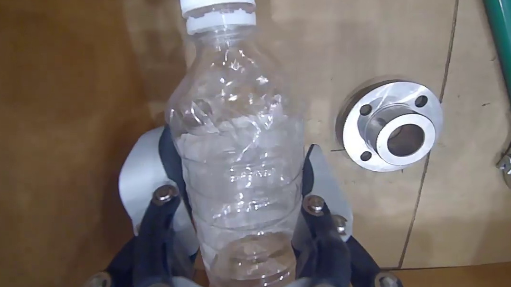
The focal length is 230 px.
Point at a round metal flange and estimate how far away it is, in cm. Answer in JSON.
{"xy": [379, 118], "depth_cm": 12.9}
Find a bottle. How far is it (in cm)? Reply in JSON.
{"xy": [234, 120], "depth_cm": 8.8}
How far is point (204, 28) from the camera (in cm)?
8.6
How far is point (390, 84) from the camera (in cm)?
12.4
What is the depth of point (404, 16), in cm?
11.2
